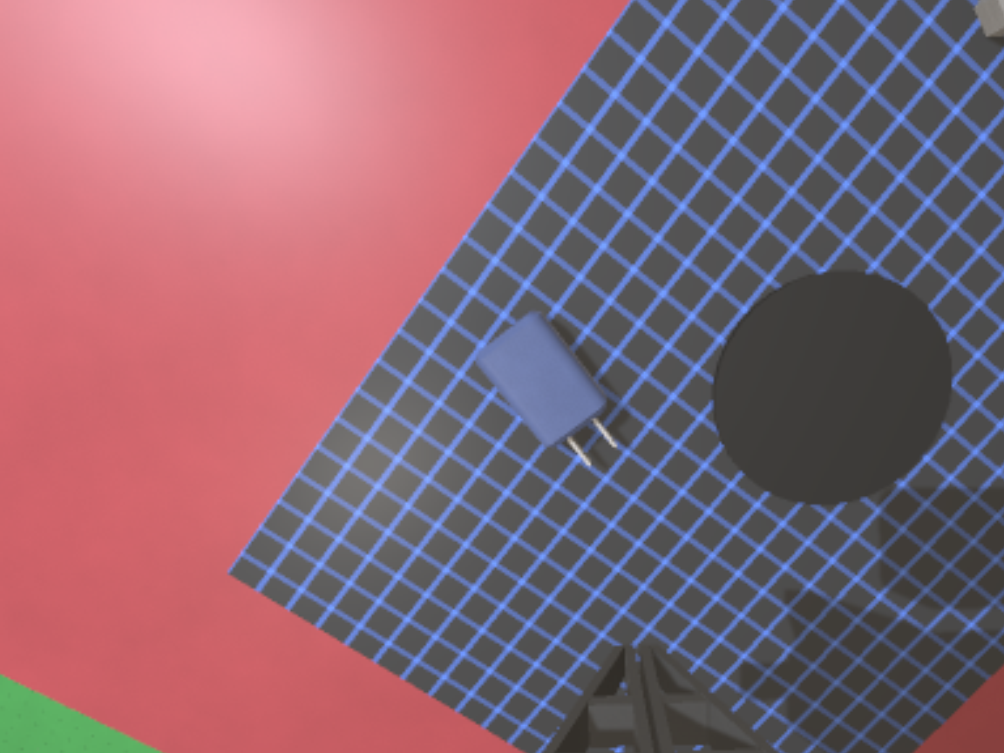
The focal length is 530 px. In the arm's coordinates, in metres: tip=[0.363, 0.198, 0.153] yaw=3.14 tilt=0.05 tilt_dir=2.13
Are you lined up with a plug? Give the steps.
Plug: pixel (545, 383)
Spot straight below the gripper: (595, 453)
Offset right in the image ≈ -0.019 m
Offset up in the image ≈ 0.036 m
Image right, in the arm's axes = (cos(yaw), sin(yaw)) = (cos(3.14), sin(3.14)) = (-1.000, 0.002)
Image up, in the arm's axes = (-sin(yaw), cos(yaw)) = (-0.002, -1.000)
Move = offset right * image right + offset up * image up = -0.019 * (-1.000, 0.002) + 0.036 * (-0.002, -1.000) = (0.019, -0.036) m
Target = tip + move = (0.363, 0.198) + (0.019, -0.036) = (0.382, 0.162) m
Distance to move = sqrt(0.019^2 + (-0.036)^2) = 0.041 m
Lined up (within 0.02 m)? 0.041 >= 0.02, so no
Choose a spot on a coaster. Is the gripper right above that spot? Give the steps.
Coaster: pixel (832, 388)
Spot straight below the gripper: (595, 453)
Offset right in the image ≈ 0.099 m
Offset up in the image ≈ 0.025 m
Image right, in the arm's axes = (cos(yaw), sin(yaw)) = (cos(3.14), sin(3.14)) = (-1.000, 0.002)
Image up, in the arm's axes = (-sin(yaw), cos(yaw)) = (-0.002, -1.000)
Move = offset right * image right + offset up * image up = 0.099 * (-1.000, 0.002) + 0.025 * (-0.002, -1.000) = (-0.099, -0.025) m
Target = tip + move = (0.363, 0.198) + (-0.099, -0.025) = (0.264, 0.173) m
Distance to move = sqrt((-0.099)^2 + (-0.025)^2) = 0.102 m
Lined up (within 0.02 m)? 0.102 >= 0.02, so no
